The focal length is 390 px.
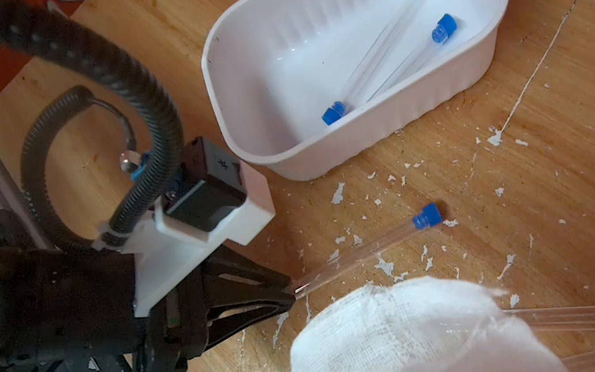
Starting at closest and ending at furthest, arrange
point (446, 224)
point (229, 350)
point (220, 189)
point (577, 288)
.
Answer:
point (220, 189)
point (577, 288)
point (446, 224)
point (229, 350)

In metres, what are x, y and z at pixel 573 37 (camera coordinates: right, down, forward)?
(0.235, -0.119, 0.300)

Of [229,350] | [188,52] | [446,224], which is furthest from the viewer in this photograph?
[188,52]

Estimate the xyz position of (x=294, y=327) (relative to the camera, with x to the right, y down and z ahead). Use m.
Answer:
(-0.001, 0.109, 0.318)

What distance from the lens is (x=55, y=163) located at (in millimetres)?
528

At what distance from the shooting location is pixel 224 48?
0.391m

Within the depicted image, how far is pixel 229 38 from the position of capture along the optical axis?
0.393m

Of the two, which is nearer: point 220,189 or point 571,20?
point 220,189

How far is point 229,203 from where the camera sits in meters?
0.214

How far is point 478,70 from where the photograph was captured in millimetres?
305

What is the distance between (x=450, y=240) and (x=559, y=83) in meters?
0.153

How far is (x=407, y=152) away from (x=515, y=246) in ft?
0.388

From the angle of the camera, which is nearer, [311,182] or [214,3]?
[311,182]

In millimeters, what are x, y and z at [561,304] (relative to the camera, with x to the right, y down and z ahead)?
(184, 77, 232)

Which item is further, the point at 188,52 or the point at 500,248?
the point at 188,52

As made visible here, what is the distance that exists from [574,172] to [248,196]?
0.239m

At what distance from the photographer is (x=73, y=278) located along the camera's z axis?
227 millimetres

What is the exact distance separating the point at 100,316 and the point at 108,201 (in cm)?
25.6

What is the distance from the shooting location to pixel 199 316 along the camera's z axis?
0.806 ft

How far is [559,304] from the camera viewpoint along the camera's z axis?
0.764 ft

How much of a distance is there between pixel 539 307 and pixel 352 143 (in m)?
0.186

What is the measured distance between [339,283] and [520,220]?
0.151 metres

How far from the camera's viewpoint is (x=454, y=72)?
0.291 metres
